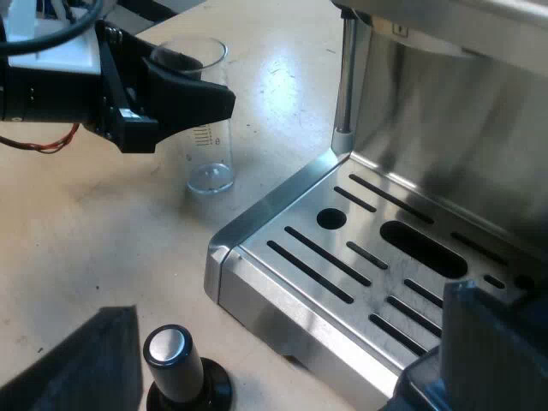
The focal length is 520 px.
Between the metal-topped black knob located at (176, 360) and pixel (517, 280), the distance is nineteen centimetres.
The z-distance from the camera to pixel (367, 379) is twenty-seven centimetres.
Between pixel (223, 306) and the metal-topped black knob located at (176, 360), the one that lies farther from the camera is pixel (223, 306).
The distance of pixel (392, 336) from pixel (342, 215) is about nine centimetres.
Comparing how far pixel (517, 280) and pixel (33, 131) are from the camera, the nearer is pixel (517, 280).
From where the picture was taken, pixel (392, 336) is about twenty-seven centimetres away.
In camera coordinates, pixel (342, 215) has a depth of thirty-three centimetres.
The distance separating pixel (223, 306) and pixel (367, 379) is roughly eleven centimetres.
